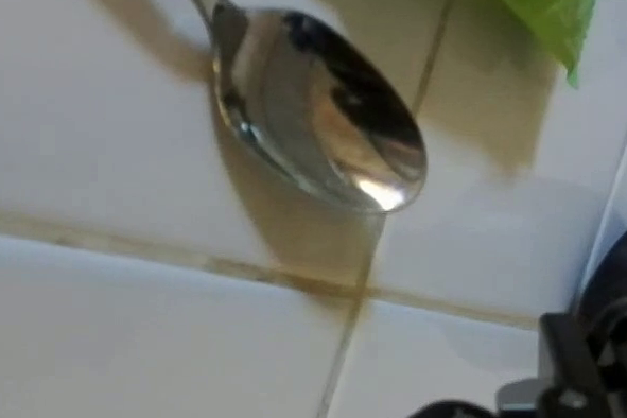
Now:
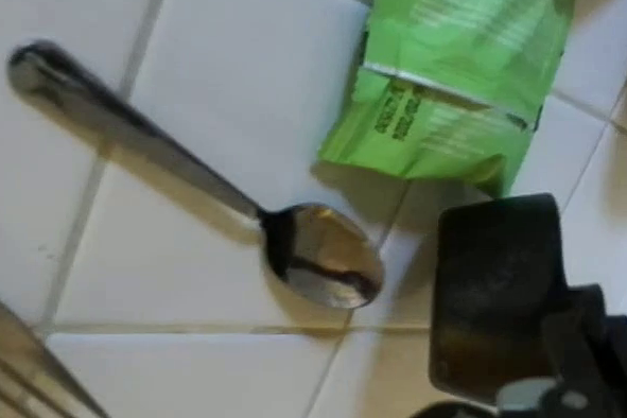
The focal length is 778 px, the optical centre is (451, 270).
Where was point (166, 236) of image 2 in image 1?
[17, 4]
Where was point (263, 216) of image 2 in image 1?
[217, 14]
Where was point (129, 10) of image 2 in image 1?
out of view
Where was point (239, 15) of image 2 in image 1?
out of view
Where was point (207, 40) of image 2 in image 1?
out of view
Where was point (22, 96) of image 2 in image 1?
out of view
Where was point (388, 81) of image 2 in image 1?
out of view
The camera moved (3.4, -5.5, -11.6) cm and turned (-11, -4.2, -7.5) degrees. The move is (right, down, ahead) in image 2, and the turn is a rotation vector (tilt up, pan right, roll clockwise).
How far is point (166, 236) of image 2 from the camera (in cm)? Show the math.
Same point in image 1: (17, 4)
Lens distortion: small
Corrected for the turn = (17, 4) rotated by (11, 4.2, 7.5) degrees = (102, -219)
Disparity in y = -219 − 236 = -455 px
Pixels from centre = -219 − 270 = -489 px
Depth = (focal length × move down − pixels from centre × move ahead) / disparity = (778 × (-5.5) − (-489) × (-11.6)) / (-455) = (-4279 − 5672.4) / (-455) = -9951.4 / (-455) = 21.9 cm
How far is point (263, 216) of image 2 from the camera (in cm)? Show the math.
Same point in image 1: (217, 14)
Lens distortion: small
Corrected for the turn = (217, 14) rotated by (11, 4.2, 7.5) degrees = (308, -186)
Disparity in y = -186 − 216 = -402 px
Pixels from centre = -186 − 270 = -456 px
Depth = (focal length × move down − pixels from centre × move ahead) / disparity = (778 × (-5.5) − (-456) × (-11.6)) / (-402) = (-4279 − 5289.6) / (-402) = -9568.6 / (-402) = 23.8 cm
